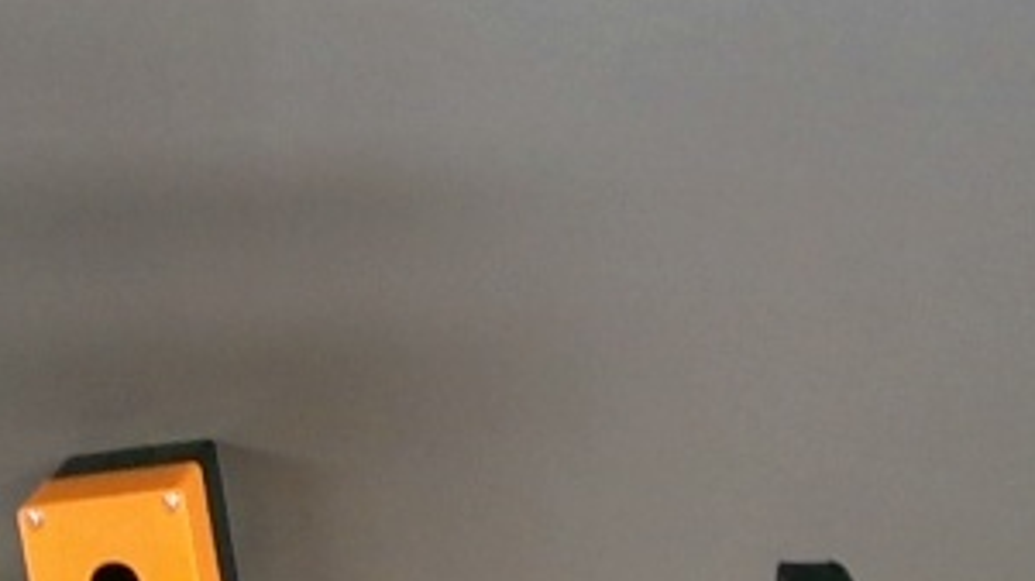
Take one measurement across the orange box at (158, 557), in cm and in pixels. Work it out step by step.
Actual size: about 8.5 cm
Edges: (29, 576), (230, 548)
Size in the image = sqrt((230 - 29)^2 + (576 - 548)^2) = 203 px
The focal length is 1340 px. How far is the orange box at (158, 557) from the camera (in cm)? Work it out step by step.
Depth = focal length * actual size / size in the image = 1340 * 8.5 / 203 = 56.1 cm
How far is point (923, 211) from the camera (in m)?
0.599
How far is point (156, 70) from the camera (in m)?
0.602
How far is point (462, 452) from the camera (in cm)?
61.6
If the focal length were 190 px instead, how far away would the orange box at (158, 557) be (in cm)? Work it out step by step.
Depth = focal length * actual size / size in the image = 190 * 8.5 / 203 = 8.0 cm
